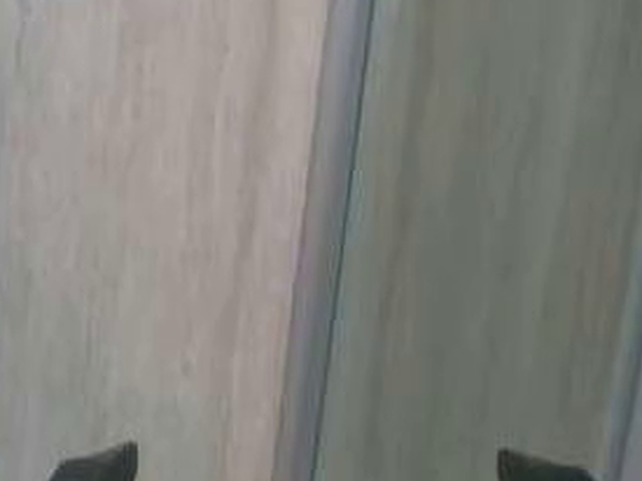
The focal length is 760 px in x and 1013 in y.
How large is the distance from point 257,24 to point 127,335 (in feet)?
0.895

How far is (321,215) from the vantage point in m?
0.867

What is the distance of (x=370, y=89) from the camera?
0.838 m

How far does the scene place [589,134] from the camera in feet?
2.161

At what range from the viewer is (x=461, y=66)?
751 mm

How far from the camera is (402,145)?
807 mm

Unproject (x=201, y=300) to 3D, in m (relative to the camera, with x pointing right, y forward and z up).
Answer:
(-0.127, 0.807, -0.047)

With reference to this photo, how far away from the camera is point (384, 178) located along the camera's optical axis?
0.826 metres

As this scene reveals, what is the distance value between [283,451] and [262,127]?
0.294 metres

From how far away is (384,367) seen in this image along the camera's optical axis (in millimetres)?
826

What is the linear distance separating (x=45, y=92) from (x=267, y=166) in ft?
0.842

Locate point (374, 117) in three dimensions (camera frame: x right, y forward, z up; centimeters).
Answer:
(5.8, 83.4, 10.1)

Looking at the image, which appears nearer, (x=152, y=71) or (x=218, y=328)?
(x=152, y=71)

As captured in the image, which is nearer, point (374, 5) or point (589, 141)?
point (589, 141)

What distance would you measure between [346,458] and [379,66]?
12.93 inches

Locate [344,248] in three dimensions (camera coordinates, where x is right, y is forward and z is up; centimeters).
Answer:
(2.6, 86.3, -0.6)

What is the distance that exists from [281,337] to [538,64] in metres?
0.375

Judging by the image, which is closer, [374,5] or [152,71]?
[152,71]

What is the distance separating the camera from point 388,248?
2.691 feet

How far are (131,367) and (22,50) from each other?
263mm

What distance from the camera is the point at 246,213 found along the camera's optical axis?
825 mm
